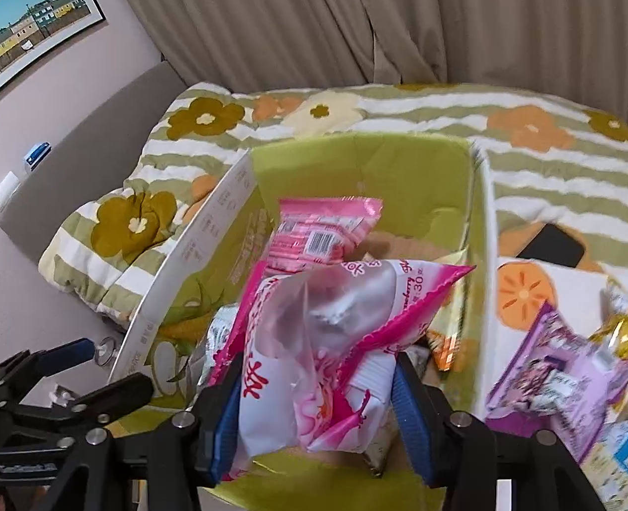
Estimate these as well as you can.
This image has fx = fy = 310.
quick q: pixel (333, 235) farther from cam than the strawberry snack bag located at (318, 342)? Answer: yes
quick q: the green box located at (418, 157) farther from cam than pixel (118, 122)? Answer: no
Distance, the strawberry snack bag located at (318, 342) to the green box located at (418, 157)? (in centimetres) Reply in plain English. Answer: Measured in 3D, the distance from the strawberry snack bag located at (318, 342) to the green box located at (418, 157) is 23.4 centimetres.
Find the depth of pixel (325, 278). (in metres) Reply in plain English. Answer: The estimated depth of pixel (325, 278) from the camera is 0.105 metres.
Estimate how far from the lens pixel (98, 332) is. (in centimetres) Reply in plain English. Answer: Along the camera's viewing axis, pixel (98, 332) is 96.5 centimetres out.
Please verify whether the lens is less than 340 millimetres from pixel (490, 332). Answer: yes
